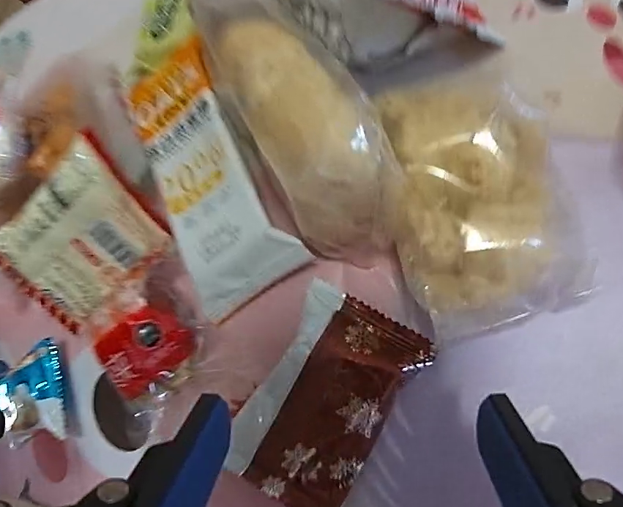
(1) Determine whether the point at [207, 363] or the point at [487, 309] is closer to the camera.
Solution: The point at [487, 309].
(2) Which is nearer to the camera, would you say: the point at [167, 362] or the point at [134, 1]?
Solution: The point at [167, 362].
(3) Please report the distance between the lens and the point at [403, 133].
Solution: 14.0 centimetres.
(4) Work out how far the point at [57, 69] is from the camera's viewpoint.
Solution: 20.4 centimetres.
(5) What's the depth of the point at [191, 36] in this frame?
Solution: 19.3 centimetres.
